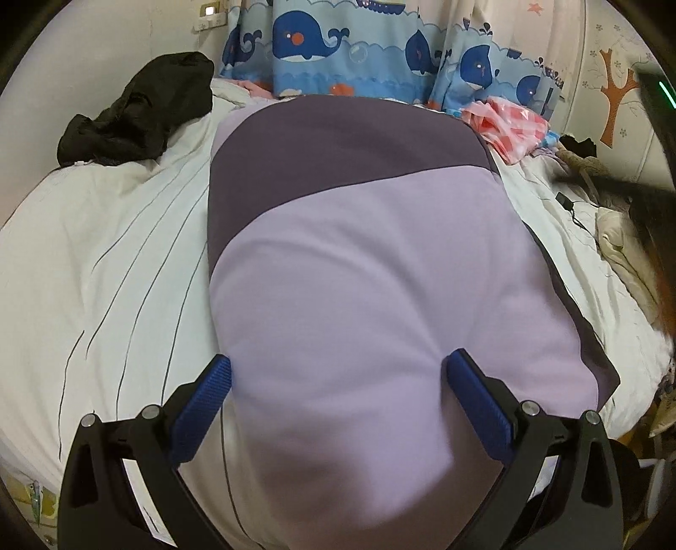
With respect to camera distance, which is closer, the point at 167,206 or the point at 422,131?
the point at 422,131

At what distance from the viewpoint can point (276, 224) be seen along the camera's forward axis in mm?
116

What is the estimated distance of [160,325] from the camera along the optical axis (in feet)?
0.700

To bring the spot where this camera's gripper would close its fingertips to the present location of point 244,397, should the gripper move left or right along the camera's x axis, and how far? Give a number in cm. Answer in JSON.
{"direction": "left", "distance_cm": 3.8}

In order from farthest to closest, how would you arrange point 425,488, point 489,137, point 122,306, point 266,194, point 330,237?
point 489,137 > point 122,306 > point 266,194 > point 330,237 > point 425,488

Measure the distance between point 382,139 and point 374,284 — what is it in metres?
0.094

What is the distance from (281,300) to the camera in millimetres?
103

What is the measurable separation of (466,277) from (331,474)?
101 mm

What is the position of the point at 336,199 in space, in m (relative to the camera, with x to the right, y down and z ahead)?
(-0.001, -0.040, 0.119)

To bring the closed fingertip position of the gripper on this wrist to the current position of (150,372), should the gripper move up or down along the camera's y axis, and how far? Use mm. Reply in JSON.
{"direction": "down", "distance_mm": 42}

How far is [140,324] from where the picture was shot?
0.208 m

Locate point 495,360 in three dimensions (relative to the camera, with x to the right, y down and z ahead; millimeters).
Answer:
(73, 35, 101)

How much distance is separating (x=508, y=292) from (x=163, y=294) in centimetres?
30.7

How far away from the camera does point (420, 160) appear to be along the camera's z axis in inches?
5.24

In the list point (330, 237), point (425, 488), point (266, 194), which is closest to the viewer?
point (425, 488)

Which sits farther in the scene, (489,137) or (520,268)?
(489,137)

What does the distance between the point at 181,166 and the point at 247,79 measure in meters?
0.648

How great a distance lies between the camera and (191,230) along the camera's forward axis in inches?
12.74

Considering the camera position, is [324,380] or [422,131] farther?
[422,131]

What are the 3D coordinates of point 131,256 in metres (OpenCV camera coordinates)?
(-0.279, -0.038, 0.270)

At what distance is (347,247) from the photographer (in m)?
0.109

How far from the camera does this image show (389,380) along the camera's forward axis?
3.53 inches

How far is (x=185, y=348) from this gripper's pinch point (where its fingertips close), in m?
0.155

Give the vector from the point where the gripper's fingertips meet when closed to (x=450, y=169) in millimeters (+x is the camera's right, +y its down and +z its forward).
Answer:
(65, -100, 0)

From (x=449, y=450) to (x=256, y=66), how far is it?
120.8 centimetres

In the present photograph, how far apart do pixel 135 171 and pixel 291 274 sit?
545 mm

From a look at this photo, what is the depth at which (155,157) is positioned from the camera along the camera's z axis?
445 mm
